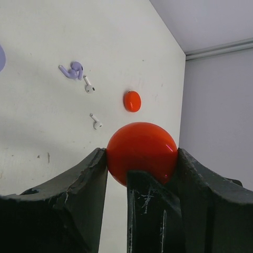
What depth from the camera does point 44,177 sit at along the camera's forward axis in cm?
31.2

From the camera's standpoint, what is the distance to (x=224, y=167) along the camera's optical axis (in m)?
0.65

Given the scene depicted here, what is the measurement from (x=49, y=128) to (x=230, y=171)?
1.852 ft

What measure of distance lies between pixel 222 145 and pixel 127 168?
626 mm

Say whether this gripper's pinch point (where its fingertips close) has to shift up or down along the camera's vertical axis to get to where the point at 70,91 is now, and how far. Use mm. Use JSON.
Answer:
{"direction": "up", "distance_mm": 77}

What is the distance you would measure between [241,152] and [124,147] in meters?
0.62

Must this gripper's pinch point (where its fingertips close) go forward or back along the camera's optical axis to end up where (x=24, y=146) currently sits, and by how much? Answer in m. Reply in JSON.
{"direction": "forward", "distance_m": 0.141}

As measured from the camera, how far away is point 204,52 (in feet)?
2.54

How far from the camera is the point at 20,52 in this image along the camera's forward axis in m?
0.29

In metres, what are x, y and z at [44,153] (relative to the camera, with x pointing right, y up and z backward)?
(-0.121, -0.040, -0.314)

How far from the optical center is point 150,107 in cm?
56.2

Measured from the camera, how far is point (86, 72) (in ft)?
1.26

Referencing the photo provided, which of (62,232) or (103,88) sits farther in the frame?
(103,88)

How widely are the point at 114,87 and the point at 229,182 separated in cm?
38.2

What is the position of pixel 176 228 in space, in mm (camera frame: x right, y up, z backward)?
(35, -70, -138)

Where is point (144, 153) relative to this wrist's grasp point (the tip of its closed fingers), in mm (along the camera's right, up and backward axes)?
(0, 3, 21)

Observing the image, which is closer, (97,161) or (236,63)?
(97,161)

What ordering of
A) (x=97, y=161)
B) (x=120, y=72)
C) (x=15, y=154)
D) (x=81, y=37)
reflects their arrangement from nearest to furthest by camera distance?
(x=97, y=161) → (x=15, y=154) → (x=81, y=37) → (x=120, y=72)

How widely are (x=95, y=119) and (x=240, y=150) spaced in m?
0.49

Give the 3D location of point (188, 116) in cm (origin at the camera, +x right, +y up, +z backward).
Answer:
(23.4, 3.9, -76.4)

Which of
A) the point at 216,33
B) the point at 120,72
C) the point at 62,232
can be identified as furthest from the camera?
the point at 216,33

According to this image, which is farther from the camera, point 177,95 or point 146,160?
point 177,95

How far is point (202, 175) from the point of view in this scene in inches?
3.62

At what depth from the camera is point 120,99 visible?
459 mm

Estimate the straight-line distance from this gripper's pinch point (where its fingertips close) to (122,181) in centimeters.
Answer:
2.5

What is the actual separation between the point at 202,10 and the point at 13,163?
2.046 ft

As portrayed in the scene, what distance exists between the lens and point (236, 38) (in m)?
0.69
